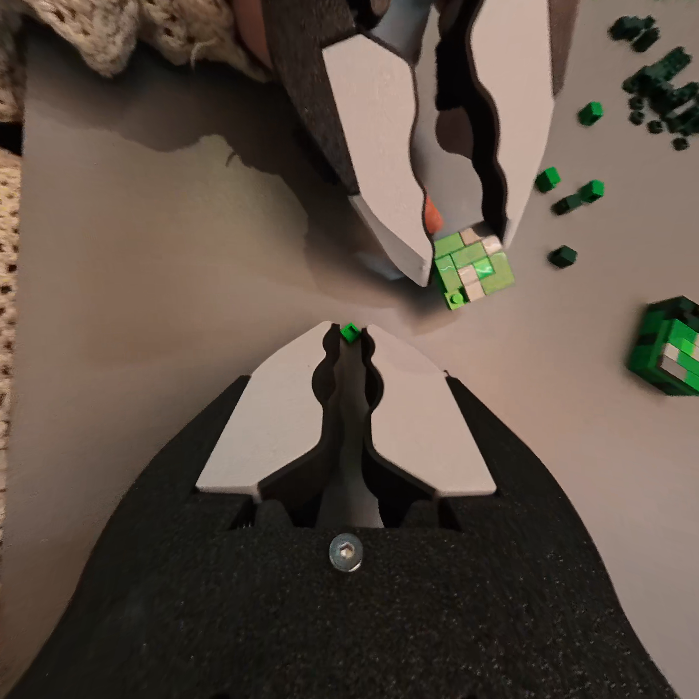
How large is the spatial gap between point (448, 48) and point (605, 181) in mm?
162

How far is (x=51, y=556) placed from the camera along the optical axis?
0.369 feet

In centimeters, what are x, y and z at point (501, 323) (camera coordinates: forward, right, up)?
(16.4, 8.5, 1.5)

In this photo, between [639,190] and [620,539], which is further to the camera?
[639,190]

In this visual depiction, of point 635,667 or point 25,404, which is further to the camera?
point 25,404

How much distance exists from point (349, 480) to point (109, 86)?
8.87 inches

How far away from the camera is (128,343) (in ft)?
0.425

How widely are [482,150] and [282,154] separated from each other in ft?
0.329

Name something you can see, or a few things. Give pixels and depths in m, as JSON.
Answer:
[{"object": "block", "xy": [473, 270], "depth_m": 0.133}, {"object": "small bright green tile", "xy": [348, 333], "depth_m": 0.147}]

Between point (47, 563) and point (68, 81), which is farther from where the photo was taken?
point (68, 81)

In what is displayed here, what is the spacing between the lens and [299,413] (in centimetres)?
8.1

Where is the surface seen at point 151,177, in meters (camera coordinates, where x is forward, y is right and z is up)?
(0.143, -0.097, 0.084)

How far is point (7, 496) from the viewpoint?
11.3 cm

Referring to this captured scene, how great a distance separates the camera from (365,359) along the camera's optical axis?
122 mm

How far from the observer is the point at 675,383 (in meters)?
0.163

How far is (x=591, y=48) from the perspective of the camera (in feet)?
0.691

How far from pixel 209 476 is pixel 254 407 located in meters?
0.022

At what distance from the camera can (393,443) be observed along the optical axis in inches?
2.87
